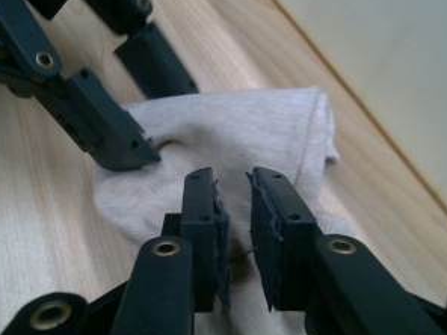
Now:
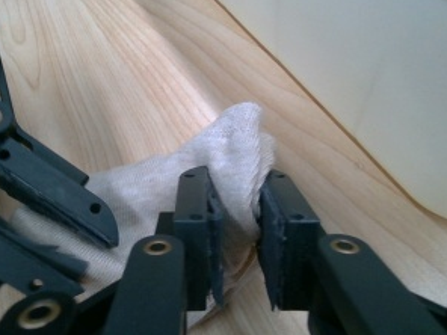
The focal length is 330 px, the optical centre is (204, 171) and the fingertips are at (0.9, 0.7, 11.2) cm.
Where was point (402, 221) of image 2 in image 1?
out of view
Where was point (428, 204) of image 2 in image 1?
out of view
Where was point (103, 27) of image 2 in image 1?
[173, 20]
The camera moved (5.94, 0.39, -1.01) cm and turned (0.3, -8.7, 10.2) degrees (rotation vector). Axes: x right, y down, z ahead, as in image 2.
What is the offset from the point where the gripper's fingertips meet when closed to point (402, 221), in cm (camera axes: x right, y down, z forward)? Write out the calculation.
Match in image 1: out of view, so can't triangulate
Estimated depth ~ 12.0 cm
Right of the camera = (x - centre x) * depth / focal length = (402 - 204) * 12.0 / 330 = 7.2 cm
Down from the camera = (y - centre y) * depth / focal length = (221 - 171) * 12.0 / 330 = 1.8 cm
Offset = (right, down, depth) - fingertips = (7.2, 1.8, 12.0) - (0.9, 0.7, 11.2) = (6.3, 1.1, 0.8) cm
Is that point where the fingertips would close? no
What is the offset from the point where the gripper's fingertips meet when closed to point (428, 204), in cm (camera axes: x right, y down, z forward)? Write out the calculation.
Match in image 1: out of view, so can't triangulate
Estimated depth ~ 11.5 cm
Right of the camera = (x - centre x) * depth / focal length = (428 - 204) * 11.5 / 330 = 7.8 cm
Down from the camera = (y - centre y) * depth / focal length = (204 - 171) * 11.5 / 330 = 1.1 cm
Offset = (right, down, depth) - fingertips = (7.8, 1.1, 11.5) - (0.9, 0.7, 11.2) = (6.9, 0.4, 0.3) cm
Is that point where the fingertips would close? no
